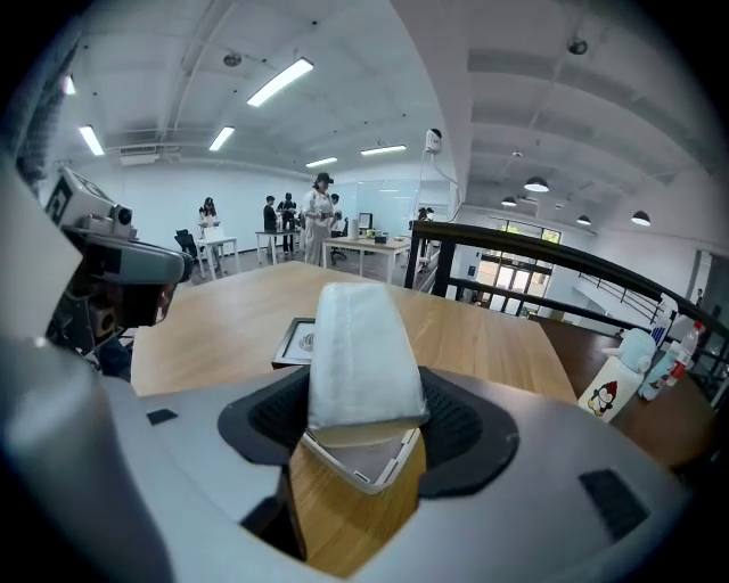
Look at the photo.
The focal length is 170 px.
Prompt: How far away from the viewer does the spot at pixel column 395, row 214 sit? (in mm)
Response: approx. 5021 millimetres

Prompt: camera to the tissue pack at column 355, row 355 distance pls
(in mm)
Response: approx. 84 millimetres

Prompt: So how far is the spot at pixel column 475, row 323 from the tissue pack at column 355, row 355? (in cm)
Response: approx. 48 centimetres

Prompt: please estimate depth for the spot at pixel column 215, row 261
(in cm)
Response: approx. 299 centimetres

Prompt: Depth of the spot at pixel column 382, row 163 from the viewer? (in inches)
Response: approx. 184 inches

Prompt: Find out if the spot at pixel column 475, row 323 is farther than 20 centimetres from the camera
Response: yes

